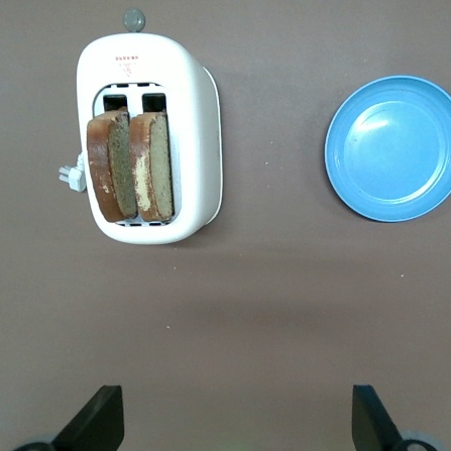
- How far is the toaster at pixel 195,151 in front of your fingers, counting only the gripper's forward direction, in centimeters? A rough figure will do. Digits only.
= 27
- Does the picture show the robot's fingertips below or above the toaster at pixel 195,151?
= below
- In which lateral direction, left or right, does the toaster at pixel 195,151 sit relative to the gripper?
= left
